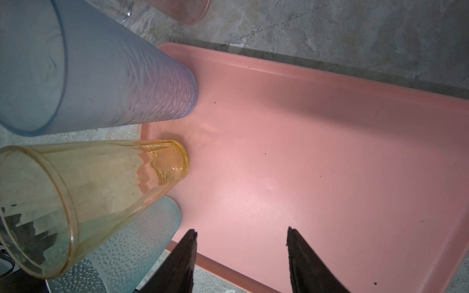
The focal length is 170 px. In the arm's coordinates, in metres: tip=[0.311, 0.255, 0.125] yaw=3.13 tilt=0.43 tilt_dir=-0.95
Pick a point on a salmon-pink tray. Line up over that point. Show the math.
Salmon-pink tray: at (336, 156)
Going straight down, the gripper lands at: (263, 176)
Error right in the image ≈ 0.080 m
Error up in the image ≈ 0.028 m
Image right, in the arm's axes = (cos(yaw), sin(yaw)) = (cos(3.13), sin(3.13)) = (-1.000, 0.012)
Image up, in the arm's axes = (-sin(yaw), cos(yaw)) = (-0.012, -1.000)
Move = error right · image right + error up · image up = 0.080 · (-1.000, 0.012) + 0.028 · (-0.012, -1.000) = (-0.080, -0.027) m
Goal = tip + move = (0.311, 0.255) + (-0.080, -0.027) = (0.231, 0.228) m
Distance to move = √((-0.080)² + (-0.027)²) = 0.084 m
Lined up to begin with (within 0.02 m)? 0.084 ≥ 0.02, so no
